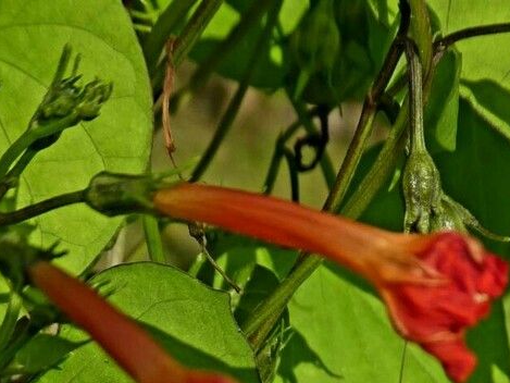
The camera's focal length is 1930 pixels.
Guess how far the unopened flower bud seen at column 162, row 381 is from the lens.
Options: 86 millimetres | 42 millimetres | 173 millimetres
173 millimetres
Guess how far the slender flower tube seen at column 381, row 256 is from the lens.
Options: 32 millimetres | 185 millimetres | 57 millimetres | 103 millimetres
185 millimetres
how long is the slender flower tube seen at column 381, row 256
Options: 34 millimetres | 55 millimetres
34 millimetres
